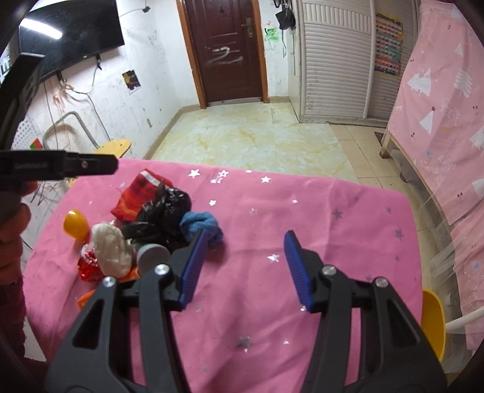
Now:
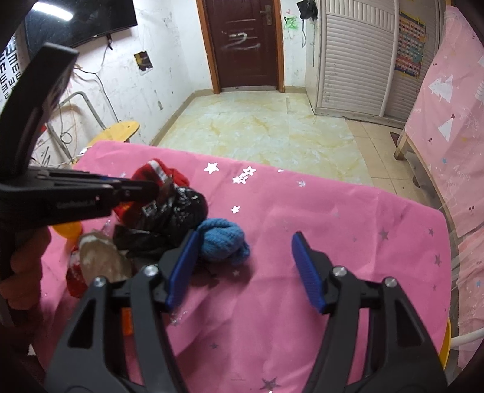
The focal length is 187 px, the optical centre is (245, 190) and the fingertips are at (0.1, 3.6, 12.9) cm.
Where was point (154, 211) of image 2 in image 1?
[151, 207]
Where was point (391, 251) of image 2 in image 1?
[345, 227]
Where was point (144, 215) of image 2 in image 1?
[143, 210]
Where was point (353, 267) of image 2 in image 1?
[308, 241]
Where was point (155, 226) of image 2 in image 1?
[152, 218]
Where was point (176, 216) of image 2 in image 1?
[167, 210]
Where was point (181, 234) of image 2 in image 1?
[172, 223]
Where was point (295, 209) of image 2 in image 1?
[259, 199]
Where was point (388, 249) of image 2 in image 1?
[342, 225]
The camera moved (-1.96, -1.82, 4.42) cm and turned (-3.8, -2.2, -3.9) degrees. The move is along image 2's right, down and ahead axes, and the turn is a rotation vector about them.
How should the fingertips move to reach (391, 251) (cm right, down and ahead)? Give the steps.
In image 1: (345, 227)
Lens distortion: too large to triangulate
Depth ≈ 11.2 cm
Right of the camera ≈ 12.0 cm
Down from the camera ≈ 5.0 cm
From the fingertips = (right, down, depth) − fingertips = (12.0, 5.0, 11.2) − (0.1, 3.6, 12.9) = (11.9, 1.4, -1.7) cm
Is that point where the fingertips would close? no
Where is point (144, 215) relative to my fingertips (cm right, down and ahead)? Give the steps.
In image 1: (143, 210)
Lens distortion: too large to triangulate
Depth ≈ 11.6 cm
Right of the camera ≈ -7.0 cm
Down from the camera ≈ 1.7 cm
From the fingertips = (right, down, depth) − fingertips = (-7.0, 1.7, 11.6) − (0.1, 3.6, 12.9) = (-7.1, -1.9, -1.3) cm
Is that point where the fingertips would close? no
